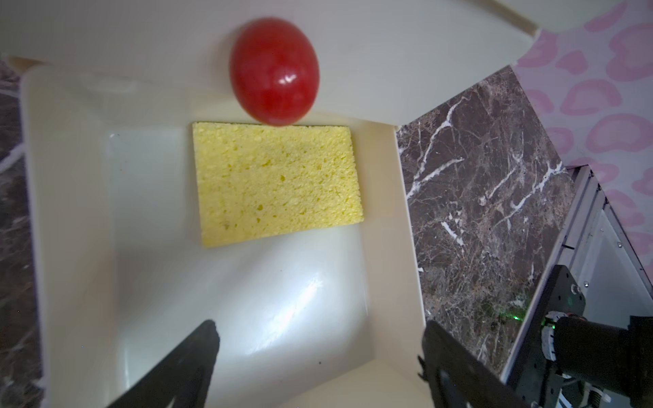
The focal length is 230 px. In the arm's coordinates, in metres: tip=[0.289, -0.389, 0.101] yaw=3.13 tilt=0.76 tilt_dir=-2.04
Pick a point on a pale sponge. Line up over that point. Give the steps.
Pale sponge: at (277, 179)
Spot straight below the gripper: (273, 296)
Offset right in the picture ≈ -0.007 m
Offset up in the picture ≈ 0.079 m
Picture right, in the arm's axes = (cos(yaw), sin(yaw)) = (cos(3.13), sin(3.13)) = (-1.000, 0.012)
Picture up, in the arm's axes = (-sin(yaw), cos(yaw)) = (-0.012, -1.000)
Move = offset right × picture right + offset up × picture up = -0.007 × (-1.000, 0.012) + 0.079 × (-0.012, -1.000) = (0.006, -0.079) m
Target = tip + move = (0.289, -0.389) + (0.006, -0.079) = (0.295, -0.468) m
Length of the move = √(0.006² + (-0.079)²) = 0.079 m
Already lined up (within 0.02 m)? 0.079 ≥ 0.02, so no
